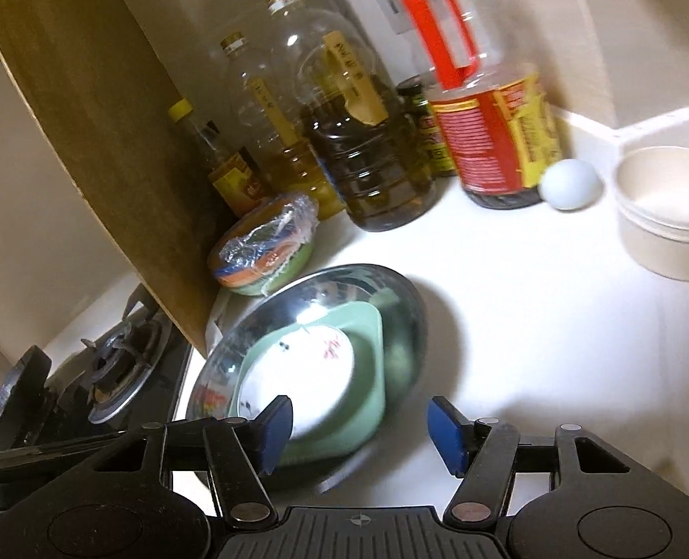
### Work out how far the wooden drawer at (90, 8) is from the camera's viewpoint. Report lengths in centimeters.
No wooden drawer in view.

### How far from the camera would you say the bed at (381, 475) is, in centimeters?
Not visible.

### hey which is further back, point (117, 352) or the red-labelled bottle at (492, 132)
Point (117, 352).

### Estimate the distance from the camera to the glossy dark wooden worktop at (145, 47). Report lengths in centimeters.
Not in the image.

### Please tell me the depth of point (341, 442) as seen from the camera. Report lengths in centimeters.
Approx. 21.6 centimetres.

